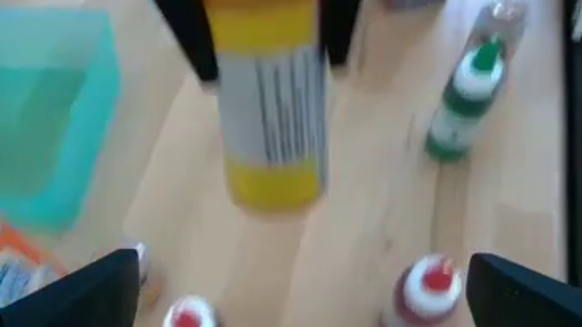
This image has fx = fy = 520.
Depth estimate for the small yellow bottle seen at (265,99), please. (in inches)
5.3 inches
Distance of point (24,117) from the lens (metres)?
0.460 metres
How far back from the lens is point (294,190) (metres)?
0.158 metres
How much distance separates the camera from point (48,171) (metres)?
0.429 metres
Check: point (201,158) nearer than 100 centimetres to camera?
yes
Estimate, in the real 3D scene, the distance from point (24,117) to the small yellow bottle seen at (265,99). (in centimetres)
40.4 centimetres
